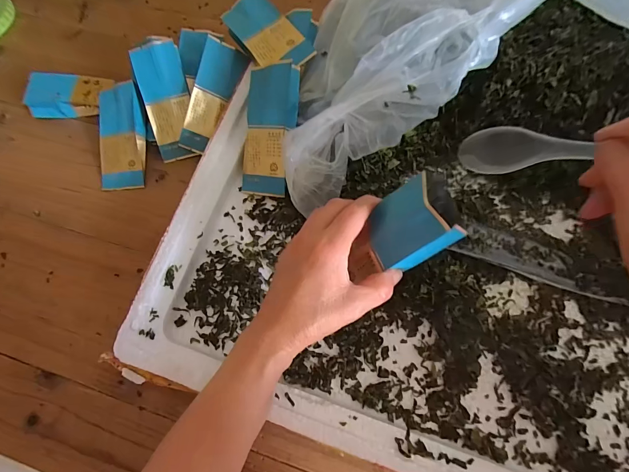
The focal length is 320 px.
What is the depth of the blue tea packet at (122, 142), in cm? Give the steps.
Edges: (119, 83), (125, 189)
Physical size ≈ 13.2 cm
Size in pixels = √((125 - 119)² + (189 - 83)²) = 106 px
Distance = focal length · physical size / size in pixels = 320 · 13.2 / 106 = 39.8 cm
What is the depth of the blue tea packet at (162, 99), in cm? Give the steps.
Edges: (151, 37), (181, 159)
Physical size ≈ 15.2 cm
Size in pixels = √((181 - 151)² + (159 - 37)²) = 126 px
Distance = focal length · physical size / size in pixels = 320 · 15.2 / 126 = 38.6 cm
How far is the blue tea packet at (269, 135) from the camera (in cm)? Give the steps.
Edges: (276, 63), (266, 196)
Physical size ≈ 13.9 cm
Size in pixels = √((276 - 266)² + (196 - 63)²) = 133 px
Distance = focal length · physical size / size in pixels = 320 · 13.9 / 133 = 33.4 cm
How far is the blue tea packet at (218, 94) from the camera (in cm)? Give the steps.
Edges: (230, 45), (180, 146)
Physical size ≈ 13.4 cm
Size in pixels = √((230 - 180)² + (146 - 45)²) = 113 px
Distance = focal length · physical size / size in pixels = 320 · 13.4 / 113 = 37.9 cm
